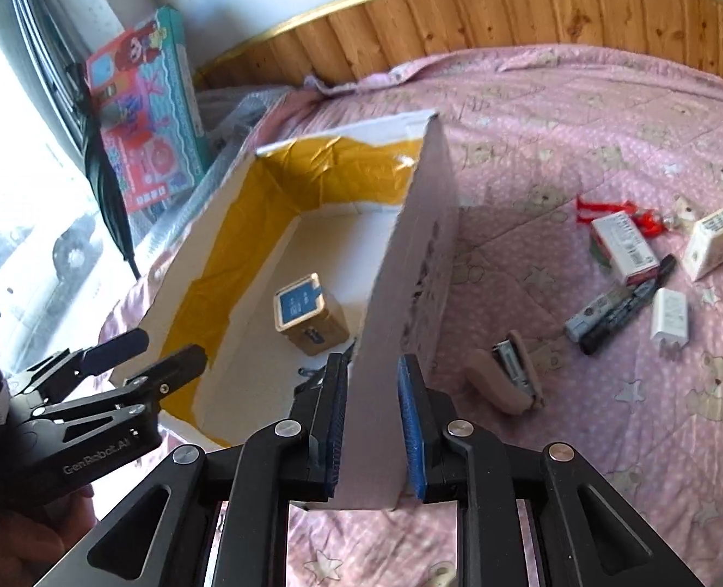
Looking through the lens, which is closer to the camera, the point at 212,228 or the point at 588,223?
the point at 588,223

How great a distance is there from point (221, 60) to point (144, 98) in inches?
10.03

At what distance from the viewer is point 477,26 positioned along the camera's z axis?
452 millimetres

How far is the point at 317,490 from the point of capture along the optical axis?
6.6 centimetres

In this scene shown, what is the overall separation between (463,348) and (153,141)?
79.4 centimetres

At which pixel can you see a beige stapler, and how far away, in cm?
[512,379], 21.1 cm

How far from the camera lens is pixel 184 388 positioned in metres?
0.300

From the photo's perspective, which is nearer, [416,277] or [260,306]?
[416,277]

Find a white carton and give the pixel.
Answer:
(714, 240)

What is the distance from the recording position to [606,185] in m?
0.284

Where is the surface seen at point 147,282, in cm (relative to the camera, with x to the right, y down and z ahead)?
(-34.8, -1.5, 46.6)

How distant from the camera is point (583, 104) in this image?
0.376 meters

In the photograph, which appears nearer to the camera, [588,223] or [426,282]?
[426,282]

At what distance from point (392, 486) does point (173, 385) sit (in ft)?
0.483

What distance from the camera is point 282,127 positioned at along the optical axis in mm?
640

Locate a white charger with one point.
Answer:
[670, 322]

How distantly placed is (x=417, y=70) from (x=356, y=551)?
733 millimetres

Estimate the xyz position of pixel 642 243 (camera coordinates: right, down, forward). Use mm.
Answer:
(240, -39, 210)

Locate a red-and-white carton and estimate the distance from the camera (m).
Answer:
(624,243), 0.219 m

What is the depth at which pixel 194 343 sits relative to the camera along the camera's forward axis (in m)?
0.327

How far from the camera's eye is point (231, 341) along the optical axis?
356mm
